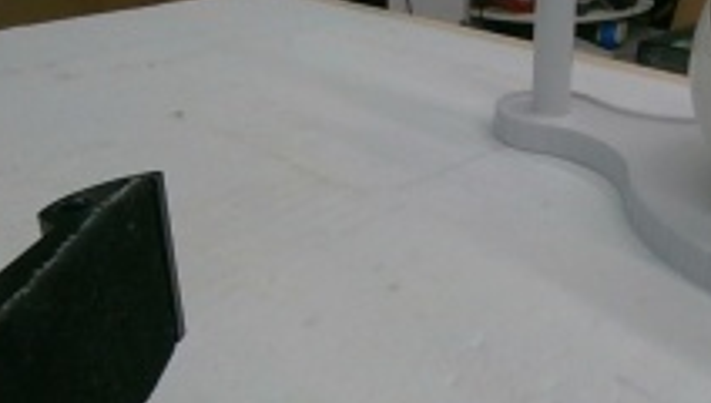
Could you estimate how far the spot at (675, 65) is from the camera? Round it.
Roughly 61in from the viewpoint.
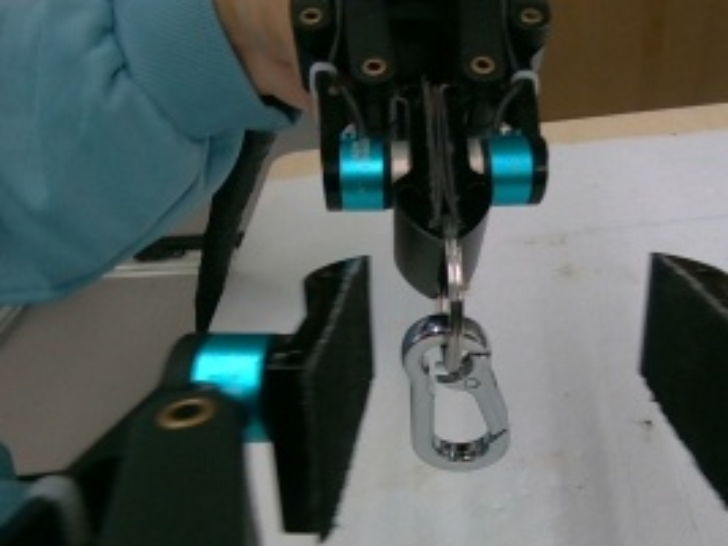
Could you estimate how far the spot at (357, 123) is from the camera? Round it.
Roughly 5in from the viewpoint.
